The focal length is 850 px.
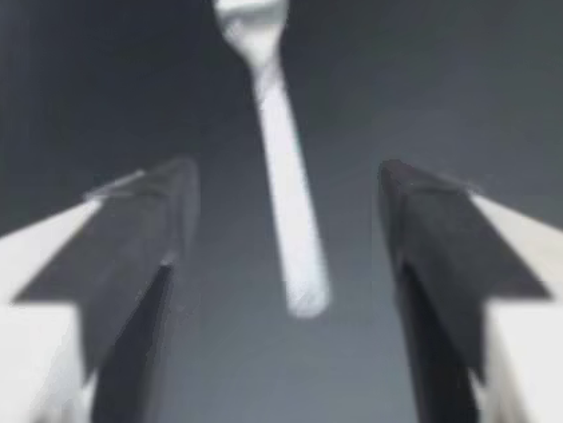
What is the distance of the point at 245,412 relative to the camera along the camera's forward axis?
40.3 centimetres

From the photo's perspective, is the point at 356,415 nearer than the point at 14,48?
No

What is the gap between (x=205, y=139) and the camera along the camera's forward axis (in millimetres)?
365

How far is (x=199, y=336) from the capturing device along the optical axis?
38.9 cm

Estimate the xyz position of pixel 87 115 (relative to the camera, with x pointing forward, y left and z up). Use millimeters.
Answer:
(357, 81, 40)

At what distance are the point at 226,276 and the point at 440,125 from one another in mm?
116

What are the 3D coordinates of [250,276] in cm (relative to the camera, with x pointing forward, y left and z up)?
(38.4, 1.4, -2.9)

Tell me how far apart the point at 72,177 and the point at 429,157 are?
15.5 centimetres

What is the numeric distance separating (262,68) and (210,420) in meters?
0.166

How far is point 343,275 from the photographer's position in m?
0.388

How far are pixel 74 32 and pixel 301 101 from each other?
0.324 ft

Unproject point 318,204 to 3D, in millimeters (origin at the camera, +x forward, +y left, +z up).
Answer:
(377, -17, 3)

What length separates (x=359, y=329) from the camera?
0.396 meters

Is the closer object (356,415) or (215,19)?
(215,19)

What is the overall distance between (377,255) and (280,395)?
8.1 cm

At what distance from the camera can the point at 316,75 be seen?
1.190 ft

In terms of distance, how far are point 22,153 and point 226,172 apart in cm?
8.6

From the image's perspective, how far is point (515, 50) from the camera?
369 millimetres

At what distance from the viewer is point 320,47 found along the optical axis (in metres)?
0.360

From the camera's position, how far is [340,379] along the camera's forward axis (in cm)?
40.2
